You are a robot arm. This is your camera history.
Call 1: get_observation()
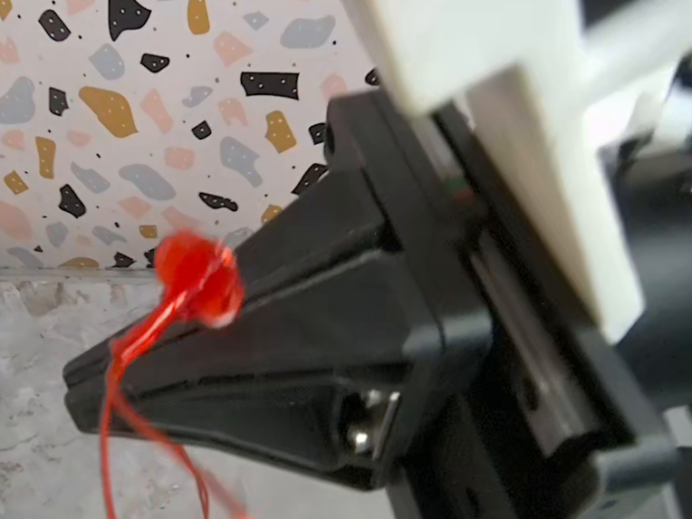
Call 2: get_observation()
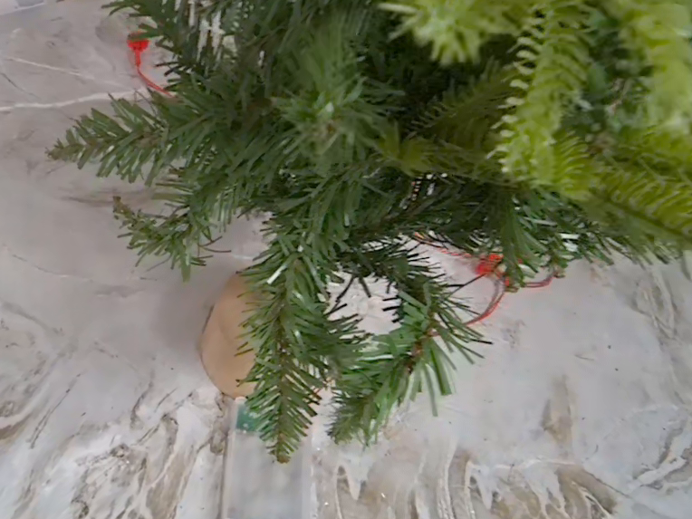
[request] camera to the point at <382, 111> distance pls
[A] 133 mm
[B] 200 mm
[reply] B
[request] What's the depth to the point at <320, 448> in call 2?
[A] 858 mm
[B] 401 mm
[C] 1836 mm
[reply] B
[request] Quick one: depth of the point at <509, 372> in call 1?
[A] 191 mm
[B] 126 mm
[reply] B
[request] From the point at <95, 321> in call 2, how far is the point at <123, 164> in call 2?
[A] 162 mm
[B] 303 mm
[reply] A
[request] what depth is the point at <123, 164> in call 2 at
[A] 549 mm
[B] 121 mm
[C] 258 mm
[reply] C
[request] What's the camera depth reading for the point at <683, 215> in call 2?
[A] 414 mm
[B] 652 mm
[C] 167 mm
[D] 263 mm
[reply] C
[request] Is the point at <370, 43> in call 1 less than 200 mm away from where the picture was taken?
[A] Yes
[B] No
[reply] A
